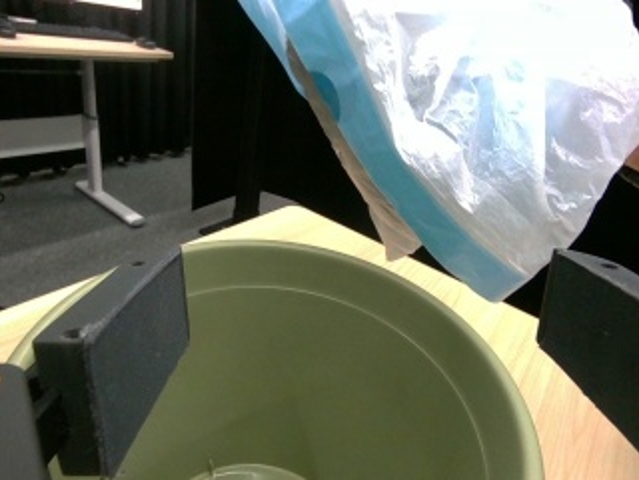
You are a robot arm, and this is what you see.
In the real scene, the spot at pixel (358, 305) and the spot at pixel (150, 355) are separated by 20.3 cm, point to point.
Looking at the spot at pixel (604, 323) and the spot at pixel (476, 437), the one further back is the spot at pixel (476, 437).
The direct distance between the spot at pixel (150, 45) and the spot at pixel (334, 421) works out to 178.4 cm.
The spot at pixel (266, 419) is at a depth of 30.5 cm.
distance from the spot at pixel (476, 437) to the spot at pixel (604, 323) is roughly 14.9 cm
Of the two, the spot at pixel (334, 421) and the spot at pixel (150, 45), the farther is the spot at pixel (150, 45).
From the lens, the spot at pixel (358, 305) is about 27.2 cm away.
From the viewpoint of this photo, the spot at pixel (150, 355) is 7.8 cm away.
